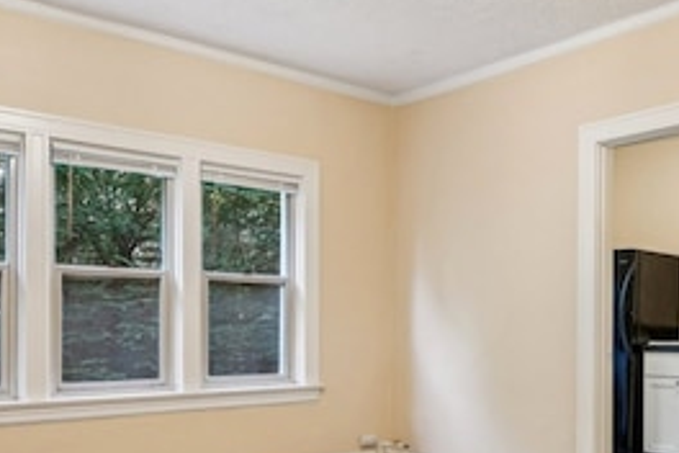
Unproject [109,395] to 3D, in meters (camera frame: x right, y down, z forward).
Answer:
(-1.30, 0.98, 4.38)

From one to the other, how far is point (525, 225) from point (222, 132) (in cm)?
199

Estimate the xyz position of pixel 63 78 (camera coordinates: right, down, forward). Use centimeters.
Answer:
(-149, -78, 445)

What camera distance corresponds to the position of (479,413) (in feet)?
15.9

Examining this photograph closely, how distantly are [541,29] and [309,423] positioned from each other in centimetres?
287

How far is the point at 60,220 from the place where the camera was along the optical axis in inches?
173

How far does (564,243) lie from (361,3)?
175 centimetres

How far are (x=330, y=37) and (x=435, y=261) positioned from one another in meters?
1.64

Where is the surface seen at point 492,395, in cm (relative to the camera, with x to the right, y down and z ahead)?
(99, 109, 477)

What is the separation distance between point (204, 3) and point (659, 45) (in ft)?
7.93

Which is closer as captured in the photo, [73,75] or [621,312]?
[73,75]

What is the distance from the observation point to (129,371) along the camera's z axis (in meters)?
4.56

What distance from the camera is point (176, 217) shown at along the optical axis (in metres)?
4.77

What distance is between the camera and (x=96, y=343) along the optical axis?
4.46 metres

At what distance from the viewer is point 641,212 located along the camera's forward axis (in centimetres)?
700

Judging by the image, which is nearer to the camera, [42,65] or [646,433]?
[42,65]

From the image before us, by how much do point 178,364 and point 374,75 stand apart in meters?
2.33

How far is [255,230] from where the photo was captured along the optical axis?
5.19 metres

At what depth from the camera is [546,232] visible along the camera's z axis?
4.57m

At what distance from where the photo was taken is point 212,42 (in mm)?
4886
